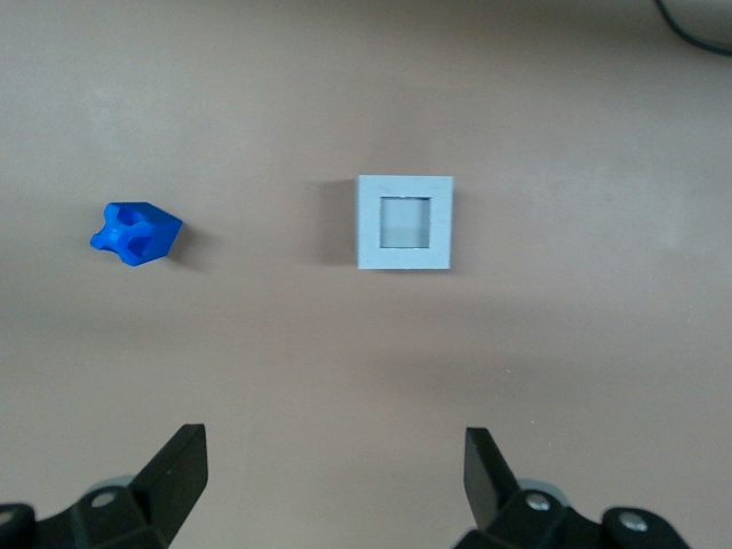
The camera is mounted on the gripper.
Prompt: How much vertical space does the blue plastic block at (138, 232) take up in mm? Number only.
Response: 95

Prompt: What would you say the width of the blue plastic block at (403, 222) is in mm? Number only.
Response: 93

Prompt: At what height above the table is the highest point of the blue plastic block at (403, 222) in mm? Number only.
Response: 79

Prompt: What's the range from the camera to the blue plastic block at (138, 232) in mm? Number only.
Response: 398

